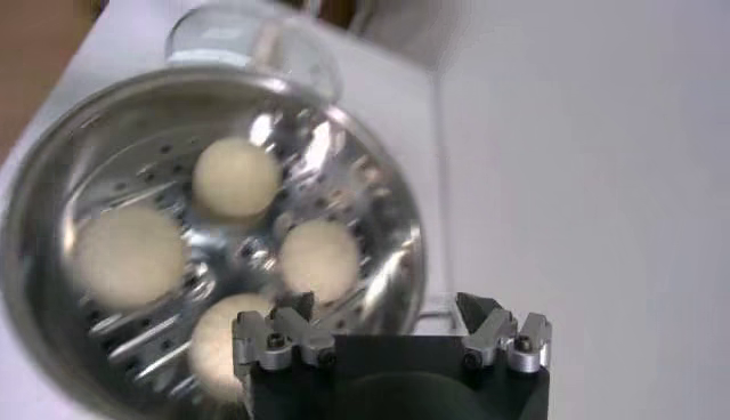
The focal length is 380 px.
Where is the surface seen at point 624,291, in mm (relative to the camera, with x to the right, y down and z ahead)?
(240, 72, 352)

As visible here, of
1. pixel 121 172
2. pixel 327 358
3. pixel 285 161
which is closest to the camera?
pixel 327 358

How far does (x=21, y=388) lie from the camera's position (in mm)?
347

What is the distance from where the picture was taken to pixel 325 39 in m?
0.756

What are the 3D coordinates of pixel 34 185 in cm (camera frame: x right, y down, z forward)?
(-21.0, -1.8, 23.6)

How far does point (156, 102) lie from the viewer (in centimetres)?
31.7

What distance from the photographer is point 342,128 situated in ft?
1.248

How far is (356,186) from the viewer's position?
1.320 ft

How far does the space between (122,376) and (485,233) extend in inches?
18.47

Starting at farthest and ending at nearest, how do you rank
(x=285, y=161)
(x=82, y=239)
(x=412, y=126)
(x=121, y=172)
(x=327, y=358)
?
(x=412, y=126) > (x=285, y=161) > (x=121, y=172) > (x=82, y=239) > (x=327, y=358)

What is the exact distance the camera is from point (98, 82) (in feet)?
1.702

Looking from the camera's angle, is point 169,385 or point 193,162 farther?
point 193,162

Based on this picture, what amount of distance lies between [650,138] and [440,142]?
0.423 meters

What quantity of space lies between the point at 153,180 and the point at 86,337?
13.7 centimetres

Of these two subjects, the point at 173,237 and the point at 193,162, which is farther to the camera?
the point at 193,162

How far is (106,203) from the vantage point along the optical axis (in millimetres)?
309

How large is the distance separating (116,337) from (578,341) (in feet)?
1.360

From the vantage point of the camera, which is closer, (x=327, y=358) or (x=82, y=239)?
(x=327, y=358)

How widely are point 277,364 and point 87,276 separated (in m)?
0.196

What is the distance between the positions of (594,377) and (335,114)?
14.03 inches

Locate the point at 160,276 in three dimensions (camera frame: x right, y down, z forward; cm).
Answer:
(-15.4, 4.6, 27.6)

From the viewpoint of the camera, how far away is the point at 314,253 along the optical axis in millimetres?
329

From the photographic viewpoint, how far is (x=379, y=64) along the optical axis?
79.5 centimetres
